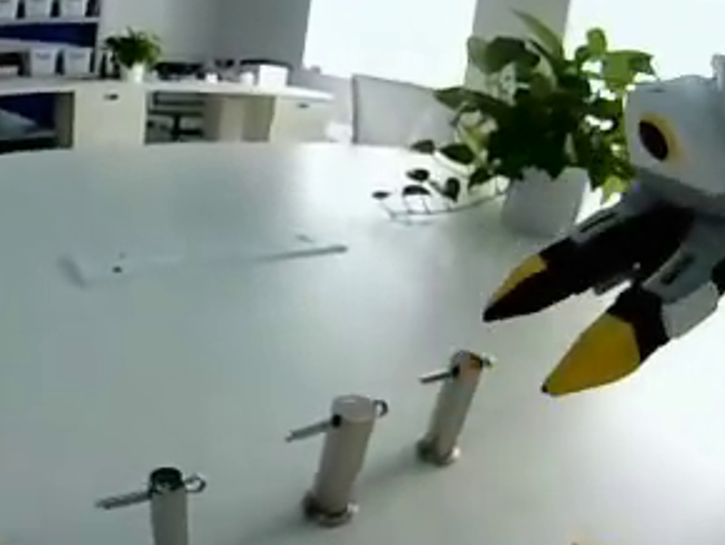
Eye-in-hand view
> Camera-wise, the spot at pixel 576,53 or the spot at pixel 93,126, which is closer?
The spot at pixel 576,53.
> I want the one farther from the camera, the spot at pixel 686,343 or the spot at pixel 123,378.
The spot at pixel 686,343.
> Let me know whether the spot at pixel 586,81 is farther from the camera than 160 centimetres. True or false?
False.
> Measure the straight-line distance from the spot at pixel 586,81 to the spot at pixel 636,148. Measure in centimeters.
Approximately 59.5 centimetres.
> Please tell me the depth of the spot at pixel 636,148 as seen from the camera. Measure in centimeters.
Approximately 26.0 centimetres.
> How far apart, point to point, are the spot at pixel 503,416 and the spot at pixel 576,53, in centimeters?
Approximately 68.2 centimetres.
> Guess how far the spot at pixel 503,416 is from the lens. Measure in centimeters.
Approximately 34.9 centimetres.
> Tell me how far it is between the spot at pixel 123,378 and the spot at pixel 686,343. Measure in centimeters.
Approximately 61.1 centimetres.
